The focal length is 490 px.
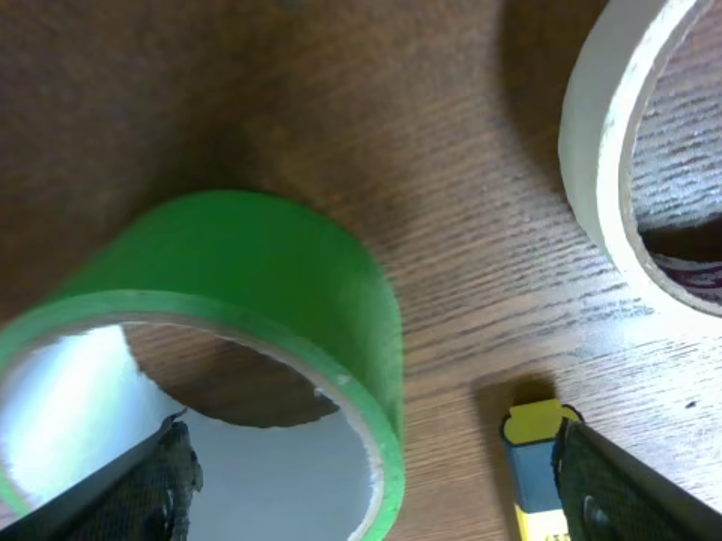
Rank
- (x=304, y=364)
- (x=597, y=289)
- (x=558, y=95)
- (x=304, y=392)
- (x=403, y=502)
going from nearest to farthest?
(x=304, y=364)
(x=558, y=95)
(x=597, y=289)
(x=304, y=392)
(x=403, y=502)

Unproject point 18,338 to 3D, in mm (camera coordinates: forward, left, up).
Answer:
(88, 61, -12)

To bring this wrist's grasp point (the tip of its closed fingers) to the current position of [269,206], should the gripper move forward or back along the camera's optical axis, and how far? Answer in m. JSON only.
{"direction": "forward", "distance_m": 0.024}

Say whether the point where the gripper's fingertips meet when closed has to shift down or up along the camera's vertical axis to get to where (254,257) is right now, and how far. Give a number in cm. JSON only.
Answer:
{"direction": "up", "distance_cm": 3.7}

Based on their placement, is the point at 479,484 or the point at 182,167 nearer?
the point at 182,167

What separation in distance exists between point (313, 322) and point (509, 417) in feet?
0.295

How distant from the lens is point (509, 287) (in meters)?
0.135

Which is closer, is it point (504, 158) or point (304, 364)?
point (304, 364)

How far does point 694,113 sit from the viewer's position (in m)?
0.110

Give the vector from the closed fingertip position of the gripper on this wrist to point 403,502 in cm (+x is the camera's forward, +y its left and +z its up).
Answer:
(8.6, -1.3, -5.2)

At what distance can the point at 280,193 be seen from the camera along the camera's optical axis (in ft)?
0.410

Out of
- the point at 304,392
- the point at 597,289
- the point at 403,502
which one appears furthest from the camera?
the point at 403,502

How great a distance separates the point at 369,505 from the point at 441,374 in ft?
0.174

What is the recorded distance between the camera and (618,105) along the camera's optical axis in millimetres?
87

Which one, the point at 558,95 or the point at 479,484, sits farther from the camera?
the point at 479,484

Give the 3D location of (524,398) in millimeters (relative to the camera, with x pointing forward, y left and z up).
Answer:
(154, -52, -41)

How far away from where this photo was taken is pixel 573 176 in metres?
0.109

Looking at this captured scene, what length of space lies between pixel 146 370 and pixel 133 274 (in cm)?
7.9

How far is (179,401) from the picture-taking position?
0.531ft

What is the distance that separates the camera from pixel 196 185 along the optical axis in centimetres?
12.5

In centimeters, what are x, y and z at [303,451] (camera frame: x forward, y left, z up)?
(15.5, 1.8, -5.7)

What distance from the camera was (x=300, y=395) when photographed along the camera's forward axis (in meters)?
0.158

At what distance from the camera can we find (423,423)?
161 mm

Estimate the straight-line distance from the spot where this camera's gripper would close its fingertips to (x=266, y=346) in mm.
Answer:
31

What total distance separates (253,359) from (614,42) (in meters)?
0.124

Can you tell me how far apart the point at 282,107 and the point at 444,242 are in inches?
2.10

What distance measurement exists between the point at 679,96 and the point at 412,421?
11.8cm
